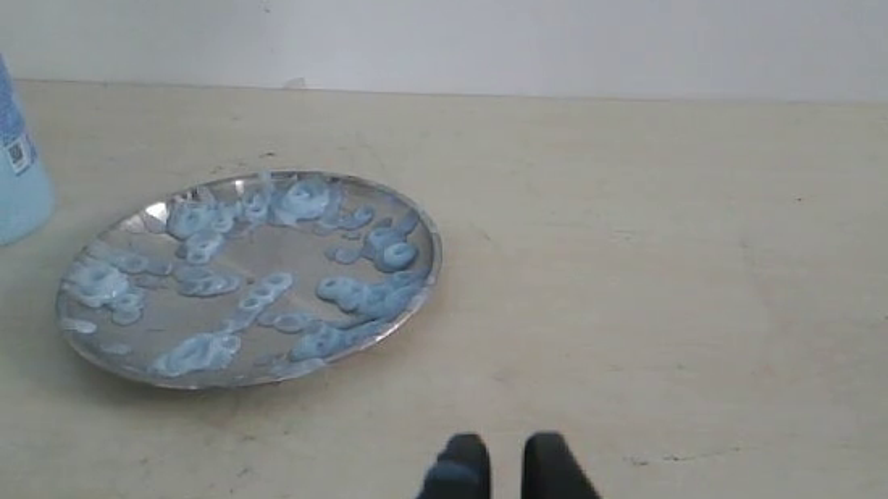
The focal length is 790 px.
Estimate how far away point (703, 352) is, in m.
0.404
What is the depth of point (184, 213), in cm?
48.9
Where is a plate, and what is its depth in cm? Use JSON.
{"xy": [251, 276], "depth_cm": 45.1}
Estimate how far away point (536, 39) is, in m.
0.623
